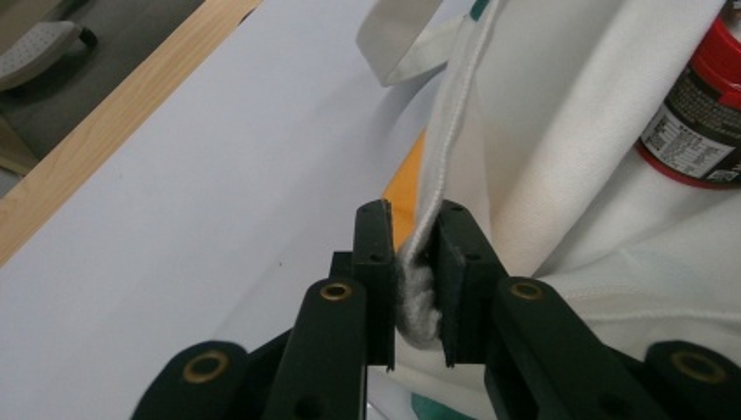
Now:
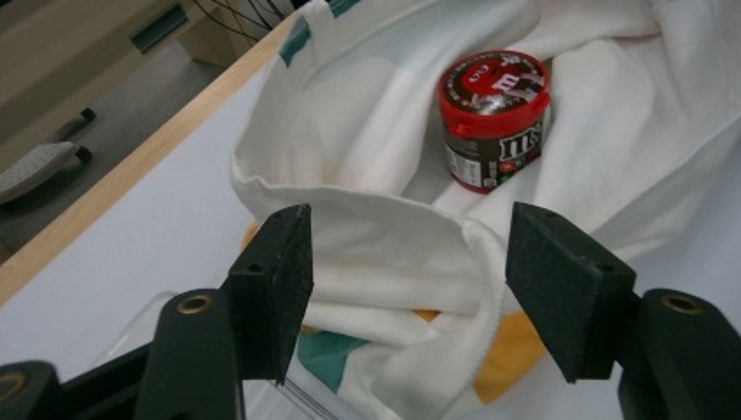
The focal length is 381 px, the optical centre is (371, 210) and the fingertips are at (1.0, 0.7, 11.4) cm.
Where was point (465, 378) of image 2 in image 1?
out of view
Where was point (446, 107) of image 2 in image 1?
[725, 48]
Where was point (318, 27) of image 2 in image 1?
out of view
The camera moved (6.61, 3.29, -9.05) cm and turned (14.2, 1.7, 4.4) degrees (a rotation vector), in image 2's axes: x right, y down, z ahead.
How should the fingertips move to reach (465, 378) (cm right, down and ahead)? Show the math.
Match in image 1: out of view, so can't triangulate
Depth by eye ~ 14.7 cm
Right of the camera = (x - centre x) * depth / focal length = (465 - 371) * 14.7 / 381 = 3.6 cm
Down from the camera = (y - centre y) * depth / focal length = (378 - 210) * 14.7 / 381 = 6.5 cm
From the fingertips = (right, down, depth) - fingertips = (3.6, 6.5, 14.7) - (1.0, 0.7, 11.4) = (2.6, 5.8, 3.3) cm
Would the fingertips close on that exact spot? no
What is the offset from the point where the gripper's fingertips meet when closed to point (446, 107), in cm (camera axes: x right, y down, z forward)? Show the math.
Match in image 1: (725, 48)
Lens distortion: small
Without the rotation = (725, 48) rotated by (-14.2, -1.7, -4.4) degrees = (671, 130)
Parallax in x = 671 - 446 = 225 px
Pixels from centre = 671 - 371 = 300 px
Depth = (focal length * move right - pixels from centre * move ahead) / parallax = (381 * 6.61 - 300 * (-9.05)) / 225 = (2518.41 - (-2715)) / 225 = 5233.41 / 225 = 23.3 cm
Right of the camera = (x - centre x) * depth / focal length = (446 - 371) * 23.3 / 381 = 4.6 cm
Down from the camera = (y - centre y) * depth / focal length = (107 - 210) * 23.3 / 381 = -6.3 cm
From the fingertips = (right, down, depth) - fingertips = (4.6, -6.3, 23.3) - (1.0, 0.7, 11.4) = (3.6, -7.0, 11.9) cm
Would the fingertips close on that exact spot? no
